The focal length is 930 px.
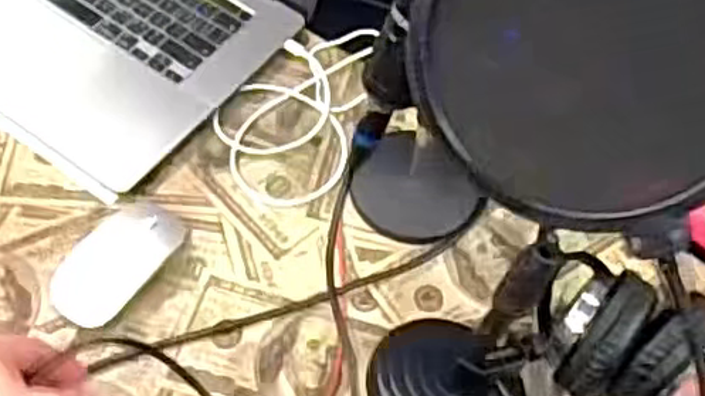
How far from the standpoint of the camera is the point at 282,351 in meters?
0.679

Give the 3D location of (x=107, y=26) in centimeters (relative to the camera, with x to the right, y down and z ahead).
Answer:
(-21.8, -15.3, 81.6)

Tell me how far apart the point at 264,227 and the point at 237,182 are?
0.163ft

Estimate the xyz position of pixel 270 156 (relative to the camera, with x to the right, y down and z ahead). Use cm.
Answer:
(-6.9, -3.5, 77.5)

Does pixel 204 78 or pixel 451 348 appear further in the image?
pixel 204 78

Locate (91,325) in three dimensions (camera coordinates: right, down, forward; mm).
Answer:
(-192, 94, 675)

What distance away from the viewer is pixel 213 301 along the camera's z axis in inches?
27.45

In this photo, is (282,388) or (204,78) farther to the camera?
(204,78)

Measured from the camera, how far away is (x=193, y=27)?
826mm

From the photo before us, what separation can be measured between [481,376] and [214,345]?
197 mm

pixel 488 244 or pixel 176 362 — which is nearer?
pixel 176 362

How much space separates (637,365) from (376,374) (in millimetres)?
174

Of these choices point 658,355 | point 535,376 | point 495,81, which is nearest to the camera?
point 658,355

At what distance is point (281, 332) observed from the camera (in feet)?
2.258

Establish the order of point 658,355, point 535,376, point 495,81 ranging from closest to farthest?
point 658,355
point 535,376
point 495,81

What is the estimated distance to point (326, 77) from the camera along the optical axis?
0.815 metres

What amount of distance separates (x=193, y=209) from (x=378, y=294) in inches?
6.39

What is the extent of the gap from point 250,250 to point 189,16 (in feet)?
0.797

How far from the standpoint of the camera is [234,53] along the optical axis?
0.819 meters

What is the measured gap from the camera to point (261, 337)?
0.685m

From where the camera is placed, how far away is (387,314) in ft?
2.303

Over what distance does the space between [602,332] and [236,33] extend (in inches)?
16.46

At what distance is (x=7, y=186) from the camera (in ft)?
2.404
